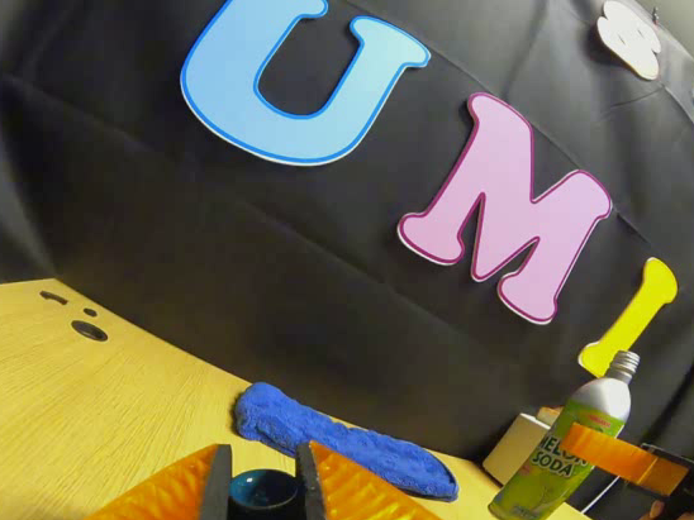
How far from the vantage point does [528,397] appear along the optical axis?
675 millimetres

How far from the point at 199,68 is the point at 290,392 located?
583 millimetres

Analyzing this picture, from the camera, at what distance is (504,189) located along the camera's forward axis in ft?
1.985

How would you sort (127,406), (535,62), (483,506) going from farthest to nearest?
(535,62) > (483,506) > (127,406)

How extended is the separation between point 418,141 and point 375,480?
55.5 centimetres

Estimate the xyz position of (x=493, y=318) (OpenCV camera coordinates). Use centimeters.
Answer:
(24.2, 10.4, 62.7)

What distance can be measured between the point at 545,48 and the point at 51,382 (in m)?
0.975

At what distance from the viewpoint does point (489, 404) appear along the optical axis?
66.5 cm

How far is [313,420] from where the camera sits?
0.507 metres

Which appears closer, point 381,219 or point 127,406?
point 127,406

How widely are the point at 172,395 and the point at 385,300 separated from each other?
33.4cm

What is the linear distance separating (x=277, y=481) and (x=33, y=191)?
621 millimetres

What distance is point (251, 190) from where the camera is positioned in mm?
544

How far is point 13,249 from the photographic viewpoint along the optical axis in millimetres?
482

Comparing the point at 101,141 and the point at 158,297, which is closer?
the point at 101,141

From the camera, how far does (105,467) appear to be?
0.221 metres

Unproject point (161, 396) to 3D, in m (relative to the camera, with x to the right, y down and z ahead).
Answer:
(-0.205, 0.179, 0.400)

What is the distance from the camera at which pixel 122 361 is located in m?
0.433

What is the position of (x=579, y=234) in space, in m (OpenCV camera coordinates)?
(0.417, -0.052, 0.635)

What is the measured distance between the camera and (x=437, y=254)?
23.40 inches

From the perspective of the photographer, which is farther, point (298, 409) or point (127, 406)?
point (298, 409)

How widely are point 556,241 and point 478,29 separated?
0.440 m

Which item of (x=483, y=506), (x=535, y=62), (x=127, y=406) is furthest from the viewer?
(x=535, y=62)
